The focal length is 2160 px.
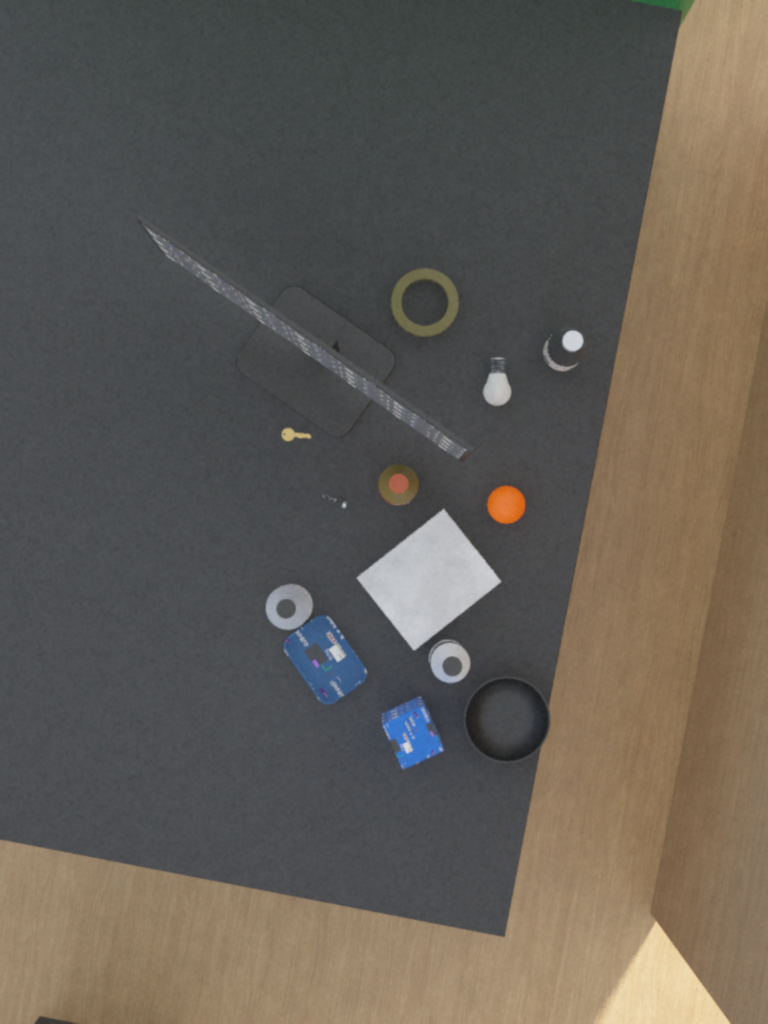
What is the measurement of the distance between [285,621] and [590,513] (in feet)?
3.262

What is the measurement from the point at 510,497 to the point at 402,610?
0.819 feet

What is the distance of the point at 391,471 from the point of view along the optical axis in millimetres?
3367

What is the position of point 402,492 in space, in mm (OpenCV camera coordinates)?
(29, -30, 3338)

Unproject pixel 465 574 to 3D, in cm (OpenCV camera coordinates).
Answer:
(12.8, 9.8, 338.2)

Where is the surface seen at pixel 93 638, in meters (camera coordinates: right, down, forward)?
(-0.467, 0.203, 3.469)

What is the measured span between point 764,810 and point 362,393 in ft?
2.987

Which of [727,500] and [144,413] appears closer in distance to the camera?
[144,413]

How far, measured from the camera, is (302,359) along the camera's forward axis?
11.372 feet

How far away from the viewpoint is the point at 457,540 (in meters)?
3.383

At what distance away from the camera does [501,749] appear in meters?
3.455

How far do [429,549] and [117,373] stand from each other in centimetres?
58.2

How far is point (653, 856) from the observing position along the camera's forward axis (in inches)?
161.74

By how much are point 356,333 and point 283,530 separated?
33.8cm

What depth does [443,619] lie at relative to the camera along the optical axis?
11.093 feet

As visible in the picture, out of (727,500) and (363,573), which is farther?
(727,500)

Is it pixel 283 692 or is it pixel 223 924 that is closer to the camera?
pixel 283 692

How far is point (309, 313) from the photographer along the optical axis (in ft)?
11.375

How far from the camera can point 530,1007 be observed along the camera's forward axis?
13.464ft

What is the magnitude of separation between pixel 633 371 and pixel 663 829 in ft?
2.872

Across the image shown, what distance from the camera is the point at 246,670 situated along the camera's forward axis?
11.380 ft
